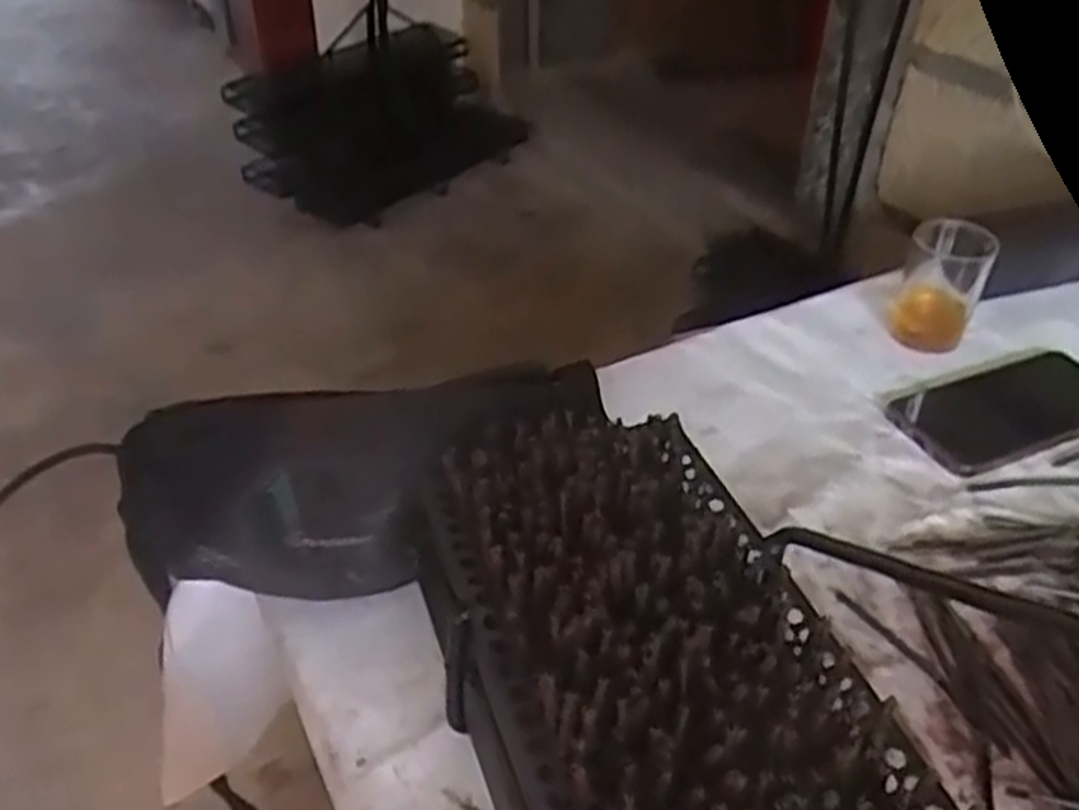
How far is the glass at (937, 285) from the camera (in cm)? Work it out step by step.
Endpoints: (963, 219), (919, 351)
Real size: about 10.4 cm
Size in the image = sqrt((963 - 919)^2 + (351 - 219)^2) = 139 px
Focal length: about 960 px
Depth = focal length * real size / size in the image = 960 * 10.4 / 139 = 71.8 cm
